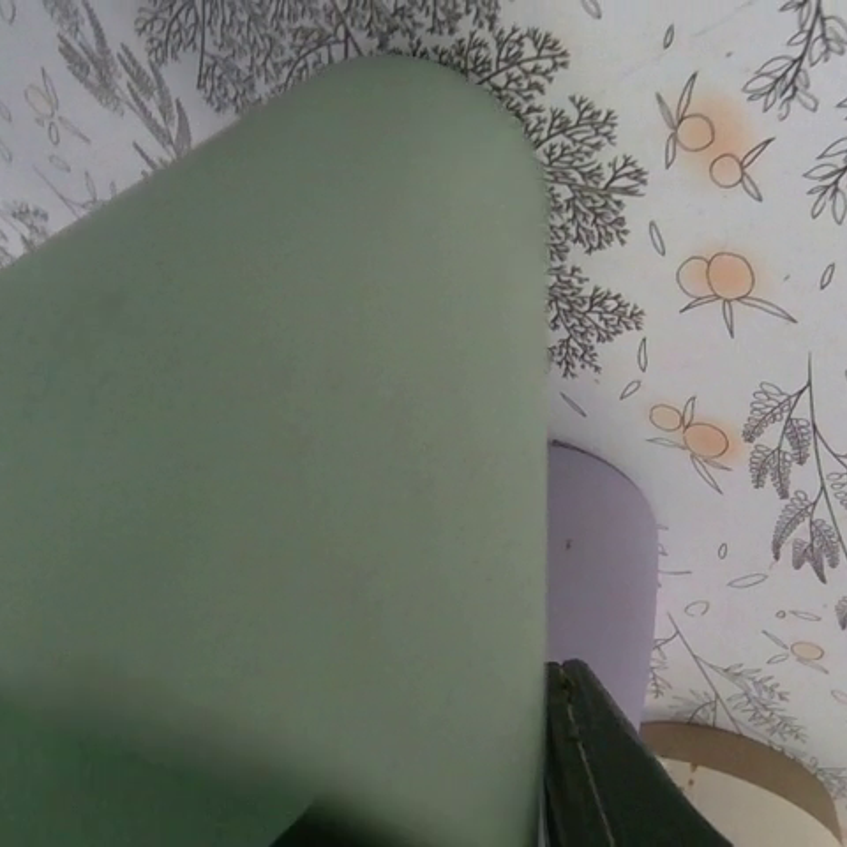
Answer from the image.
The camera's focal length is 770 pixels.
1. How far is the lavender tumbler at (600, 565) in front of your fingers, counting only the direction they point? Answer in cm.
8.0 cm from the fingertips.
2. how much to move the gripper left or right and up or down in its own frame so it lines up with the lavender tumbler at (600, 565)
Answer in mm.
It's 25 mm right and 37 mm down in the gripper's frame.
